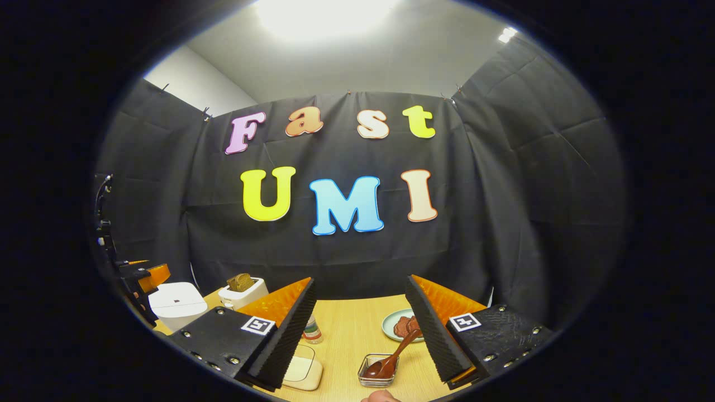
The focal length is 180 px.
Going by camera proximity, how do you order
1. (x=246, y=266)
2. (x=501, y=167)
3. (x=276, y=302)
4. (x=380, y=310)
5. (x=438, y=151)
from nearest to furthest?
(x=276, y=302) < (x=380, y=310) < (x=501, y=167) < (x=246, y=266) < (x=438, y=151)

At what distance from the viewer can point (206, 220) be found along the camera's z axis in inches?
32.38

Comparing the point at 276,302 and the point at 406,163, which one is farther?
the point at 406,163

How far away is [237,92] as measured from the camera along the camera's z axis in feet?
5.642

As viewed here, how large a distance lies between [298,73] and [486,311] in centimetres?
280.4

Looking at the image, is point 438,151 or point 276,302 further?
point 438,151

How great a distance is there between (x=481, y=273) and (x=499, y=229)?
10.98 inches

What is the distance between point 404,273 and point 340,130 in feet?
3.214

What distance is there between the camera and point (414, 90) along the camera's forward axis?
1.982m

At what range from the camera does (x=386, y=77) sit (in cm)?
181.4

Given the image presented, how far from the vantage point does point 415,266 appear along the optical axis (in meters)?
0.858

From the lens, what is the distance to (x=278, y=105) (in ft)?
3.173

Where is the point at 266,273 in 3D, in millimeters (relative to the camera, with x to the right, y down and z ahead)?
(-517, 442, 854)

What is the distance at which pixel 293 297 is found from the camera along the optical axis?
10.7 cm

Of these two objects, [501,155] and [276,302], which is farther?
[501,155]

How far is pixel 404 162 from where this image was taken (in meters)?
0.970

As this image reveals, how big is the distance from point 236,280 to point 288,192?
1.886ft

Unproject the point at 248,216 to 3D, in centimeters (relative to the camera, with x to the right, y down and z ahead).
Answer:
(-62.1, 8.1, 88.0)

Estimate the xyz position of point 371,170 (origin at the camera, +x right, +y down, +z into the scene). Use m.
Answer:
(0.068, -0.209, 0.958)

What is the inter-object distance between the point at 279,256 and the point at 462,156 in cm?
122.1

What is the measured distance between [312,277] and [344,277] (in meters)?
0.173

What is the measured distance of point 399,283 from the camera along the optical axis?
0.844 metres

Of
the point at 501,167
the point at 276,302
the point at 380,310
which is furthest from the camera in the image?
the point at 501,167
